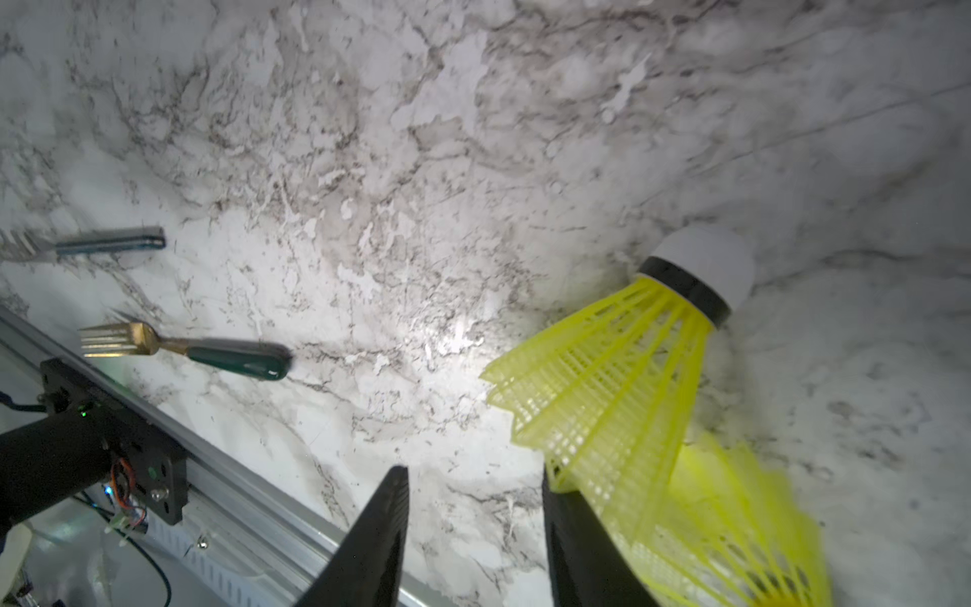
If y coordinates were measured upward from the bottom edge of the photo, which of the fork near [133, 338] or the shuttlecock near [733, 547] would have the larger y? the fork
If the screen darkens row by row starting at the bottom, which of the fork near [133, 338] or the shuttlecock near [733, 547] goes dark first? the shuttlecock
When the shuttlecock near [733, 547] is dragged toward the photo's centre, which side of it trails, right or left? right
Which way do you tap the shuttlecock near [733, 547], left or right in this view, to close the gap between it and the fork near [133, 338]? left
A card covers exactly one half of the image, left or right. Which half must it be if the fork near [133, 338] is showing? right
